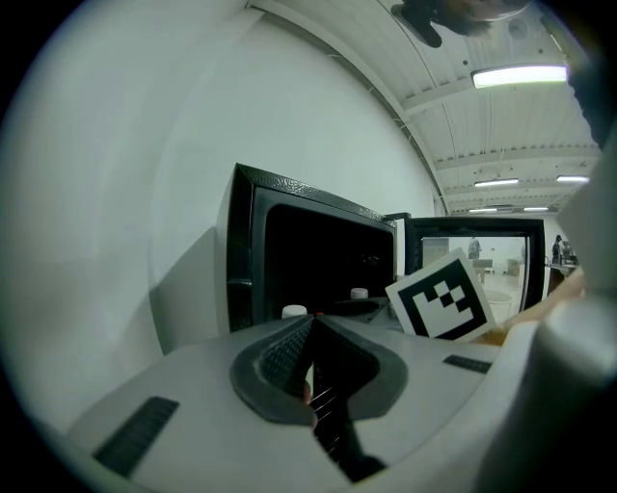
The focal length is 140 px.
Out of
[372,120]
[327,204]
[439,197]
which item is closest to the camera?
[327,204]

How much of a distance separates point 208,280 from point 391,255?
0.52m

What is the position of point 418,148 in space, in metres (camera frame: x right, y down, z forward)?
(1.914, -1.710, 1.979)

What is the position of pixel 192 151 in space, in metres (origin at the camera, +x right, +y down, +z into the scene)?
(-0.370, -0.288, 0.332)

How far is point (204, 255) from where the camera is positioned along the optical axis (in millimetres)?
375

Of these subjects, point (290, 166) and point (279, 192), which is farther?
point (290, 166)

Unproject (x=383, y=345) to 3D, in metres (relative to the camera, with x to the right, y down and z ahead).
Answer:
(0.034, 0.048, 0.057)

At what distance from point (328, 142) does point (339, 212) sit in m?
0.69

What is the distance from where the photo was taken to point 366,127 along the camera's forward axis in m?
0.95

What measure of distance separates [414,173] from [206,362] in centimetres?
251.3

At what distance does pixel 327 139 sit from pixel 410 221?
2.147 ft

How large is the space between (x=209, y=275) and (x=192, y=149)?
0.40 m

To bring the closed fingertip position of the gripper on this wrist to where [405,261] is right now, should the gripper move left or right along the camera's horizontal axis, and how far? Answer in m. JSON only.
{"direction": "right", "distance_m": 0.211}

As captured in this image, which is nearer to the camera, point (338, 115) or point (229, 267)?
point (229, 267)

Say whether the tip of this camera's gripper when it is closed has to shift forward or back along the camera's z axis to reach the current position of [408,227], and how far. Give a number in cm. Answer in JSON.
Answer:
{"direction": "forward", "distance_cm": 19.0}

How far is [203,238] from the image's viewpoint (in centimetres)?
37.4

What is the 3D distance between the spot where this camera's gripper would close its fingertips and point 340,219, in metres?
0.14

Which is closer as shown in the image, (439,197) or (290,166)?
(290,166)

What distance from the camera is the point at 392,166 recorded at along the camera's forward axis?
1210 mm

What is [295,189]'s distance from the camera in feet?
0.53

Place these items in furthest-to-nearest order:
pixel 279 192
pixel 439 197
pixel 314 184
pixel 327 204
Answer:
1. pixel 439 197
2. pixel 314 184
3. pixel 327 204
4. pixel 279 192

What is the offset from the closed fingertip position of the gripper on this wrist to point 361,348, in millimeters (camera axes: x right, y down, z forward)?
(15, -5, -53)

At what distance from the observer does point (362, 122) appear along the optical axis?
925 mm

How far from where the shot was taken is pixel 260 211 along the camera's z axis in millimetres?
137

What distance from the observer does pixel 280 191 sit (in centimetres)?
14.9

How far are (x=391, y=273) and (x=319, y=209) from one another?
0.27m

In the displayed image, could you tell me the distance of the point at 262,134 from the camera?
1.549ft
